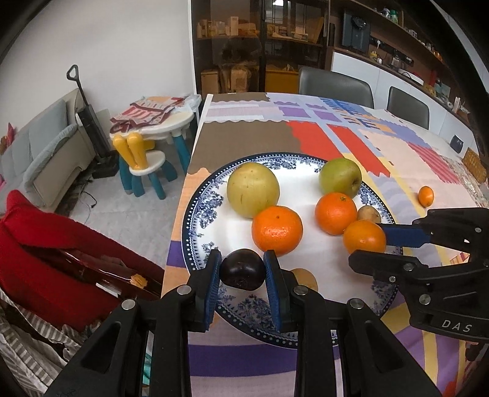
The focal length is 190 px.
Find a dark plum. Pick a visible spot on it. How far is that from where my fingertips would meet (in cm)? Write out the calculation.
Where the fingertips would meet: at (242, 256), depth ≈ 13.1 cm
Dark plum: at (242, 269), depth ≈ 10.2 cm
Forward = object depth - fingertip depth = 10.2 - 13.1 = -2.9 cm
Right of the fingertips ≈ 0.0 cm
Down from the fingertips ≈ 0.0 cm
Total distance = sqrt(forward^2 + right^2 + down^2) = sqrt((-2.9)^2 + 0.0^2 + 0.0^2) = 2.9 cm
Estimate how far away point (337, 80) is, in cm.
53.0
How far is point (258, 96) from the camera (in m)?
0.48
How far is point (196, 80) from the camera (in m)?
0.95
